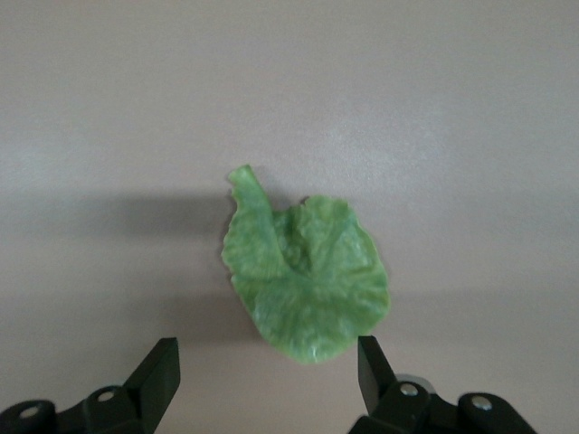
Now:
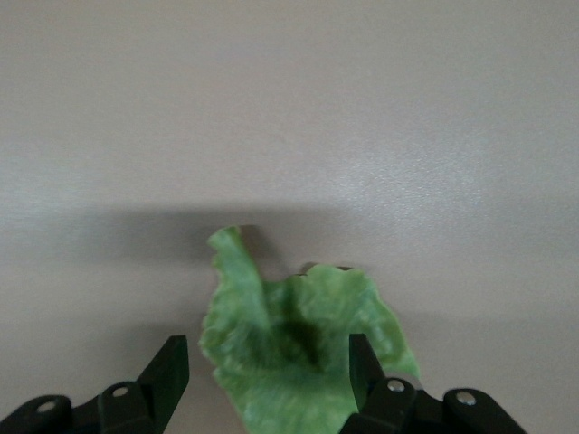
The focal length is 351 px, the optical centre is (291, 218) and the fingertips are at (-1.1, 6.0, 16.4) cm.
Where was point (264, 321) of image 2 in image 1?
[272, 238]
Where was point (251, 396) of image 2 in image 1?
[259, 298]
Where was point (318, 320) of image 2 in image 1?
[313, 237]
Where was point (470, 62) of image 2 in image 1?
[434, 42]
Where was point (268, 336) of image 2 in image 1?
[274, 250]
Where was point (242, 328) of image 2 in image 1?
[255, 242]
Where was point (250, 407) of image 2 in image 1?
[258, 307]
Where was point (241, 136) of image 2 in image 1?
[253, 96]
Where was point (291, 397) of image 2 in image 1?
[291, 297]
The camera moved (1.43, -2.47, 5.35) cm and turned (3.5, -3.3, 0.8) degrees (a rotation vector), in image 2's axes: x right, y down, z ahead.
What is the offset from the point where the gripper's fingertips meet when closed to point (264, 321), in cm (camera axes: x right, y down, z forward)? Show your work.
Same point in image 1: (272, 238)
Lens distortion: small
Corrected for the turn = (272, 238) rotated by (-3.5, 3.3, -0.8) degrees = (293, 260)
Shift in y = 260 - 321 = -61 px
Pixels from centre = 260 - 218 = 42 px
Depth = (focal length * move down - pixels from centre * move ahead) / shift = (351 * (-2.47) - 42 * 5.35) / (-61) = (-866.97 - 224.7) / (-61) = -1091.67 / (-61) = 17.9 cm
Right of the camera = (x - centre x) * depth / focal length = (264 - 291) * 17.9 / 351 = -1.4 cm
Down from the camera = (y - centre y) * depth / focal length = (321 - 218) * 17.9 / 351 = 5.3 cm
Offset = (right, down, depth) - fingertips = (-1.4, 5.3, 17.9) - (-1.1, 6.0, 16.4) = (-0.3, -0.7, 1.5) cm
Is that point where the fingertips would close? no
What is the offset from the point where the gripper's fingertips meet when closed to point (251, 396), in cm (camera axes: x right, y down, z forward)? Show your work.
Same point in image 1: (259, 298)
Lens distortion: small
Corrected for the turn = (259, 298) rotated by (-3.5, 3.3, -0.8) degrees = (280, 321)
Shift in y = 321 - 396 = -75 px
Pixels from centre = 321 - 218 = 103 px
Depth = (focal length * move down - pixels from centre * move ahead) / shift = (351 * (-2.47) - 103 * 5.35) / (-75) = (-866.97 - 551.05) / (-75) = -1418.02 / (-75) = 18.9 cm
Right of the camera = (x - centre x) * depth / focal length = (251 - 291) * 18.9 / 351 = -2.2 cm
Down from the camera = (y - centre y) * depth / focal length = (396 - 218) * 18.9 / 351 = 9.6 cm
Offset = (right, down, depth) - fingertips = (-2.2, 9.6, 18.9) - (-1.1, 6.0, 16.4) = (-1.1, 3.6, 2.5) cm
Is that point where the fingertips would close? no
